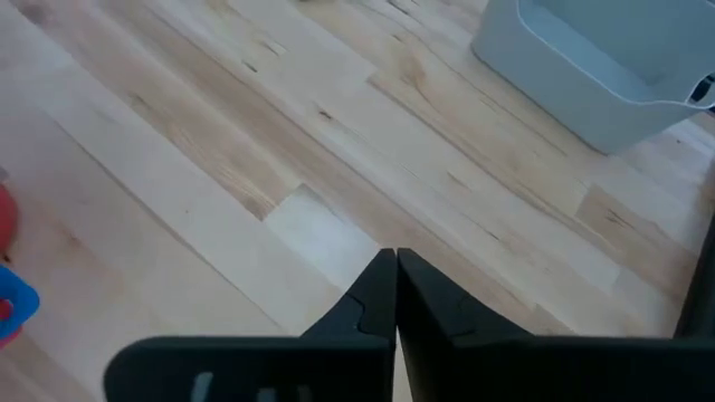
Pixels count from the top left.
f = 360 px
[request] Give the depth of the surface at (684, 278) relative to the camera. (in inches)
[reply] 12.4
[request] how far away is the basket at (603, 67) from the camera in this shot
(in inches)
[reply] 14.9
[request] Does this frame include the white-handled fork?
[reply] no
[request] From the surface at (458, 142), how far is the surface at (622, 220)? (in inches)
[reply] 6.6
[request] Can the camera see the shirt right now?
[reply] no
